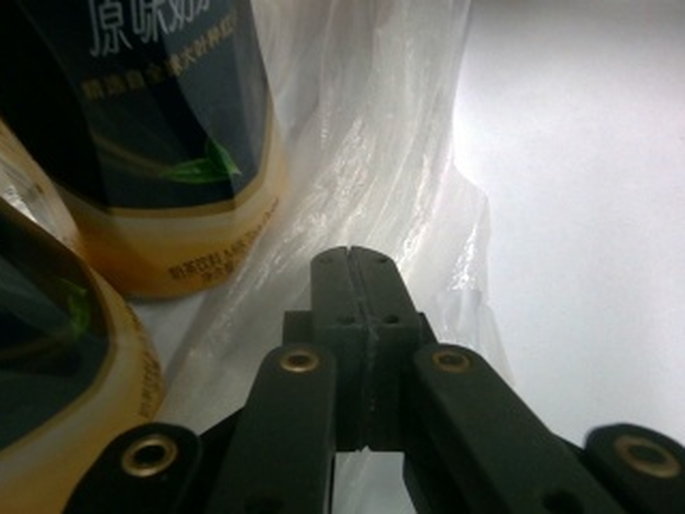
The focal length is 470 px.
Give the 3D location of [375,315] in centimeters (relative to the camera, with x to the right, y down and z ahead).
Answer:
(0.6, 1.0, 8.1)

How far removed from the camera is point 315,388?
0.064 meters

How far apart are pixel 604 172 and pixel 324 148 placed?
88 millimetres

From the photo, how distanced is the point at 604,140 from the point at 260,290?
0.405 feet

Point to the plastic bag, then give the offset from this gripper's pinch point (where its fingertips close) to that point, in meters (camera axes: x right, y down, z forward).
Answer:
[364, 138], offset (0.007, -0.044, 0.031)

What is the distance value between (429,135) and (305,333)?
8.7 cm

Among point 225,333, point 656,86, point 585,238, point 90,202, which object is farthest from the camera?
point 656,86

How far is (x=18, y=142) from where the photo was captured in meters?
0.071

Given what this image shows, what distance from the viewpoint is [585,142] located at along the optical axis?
0.158m

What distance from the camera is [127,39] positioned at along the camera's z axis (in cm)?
6.1

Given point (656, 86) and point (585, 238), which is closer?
point (585, 238)

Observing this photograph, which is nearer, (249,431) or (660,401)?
(249,431)

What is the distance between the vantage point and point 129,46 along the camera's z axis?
0.203ft

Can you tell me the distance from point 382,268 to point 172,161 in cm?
4.6

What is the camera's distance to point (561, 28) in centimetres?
18.7

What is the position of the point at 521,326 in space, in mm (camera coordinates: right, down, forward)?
(46, 18, 124)

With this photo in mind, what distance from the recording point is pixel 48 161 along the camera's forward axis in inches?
2.92

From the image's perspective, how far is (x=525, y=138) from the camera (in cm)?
15.7
